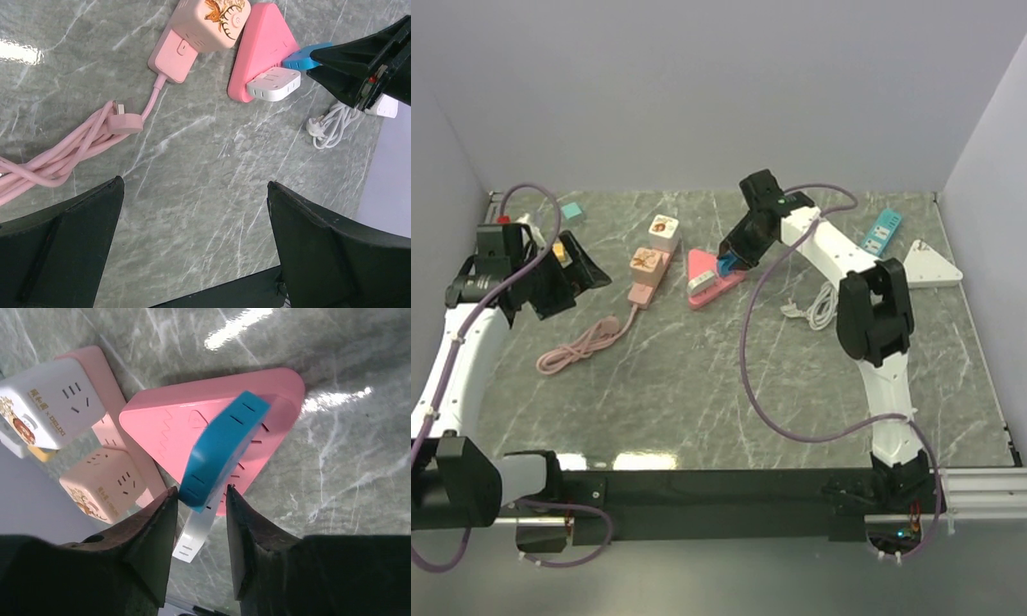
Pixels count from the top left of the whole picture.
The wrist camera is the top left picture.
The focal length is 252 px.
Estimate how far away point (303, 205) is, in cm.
10.3
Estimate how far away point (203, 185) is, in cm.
40.0
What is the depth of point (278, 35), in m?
0.360
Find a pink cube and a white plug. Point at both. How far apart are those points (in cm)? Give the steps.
Pink cube: at (209, 22), depth ~ 24.3 cm
White plug: at (274, 83), depth ~ 32.6 cm
Gap in the image plane ~ 9.5 cm
Depth gap = 32.6 - 24.3 = 8.3 cm
Straight-line distance = sqrt(gap in the image plane**2 + depth gap**2) = sqrt(9.5**2 + 8.3**2) = 12.6 cm
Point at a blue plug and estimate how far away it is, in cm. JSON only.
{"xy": [301, 59], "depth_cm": 35.5}
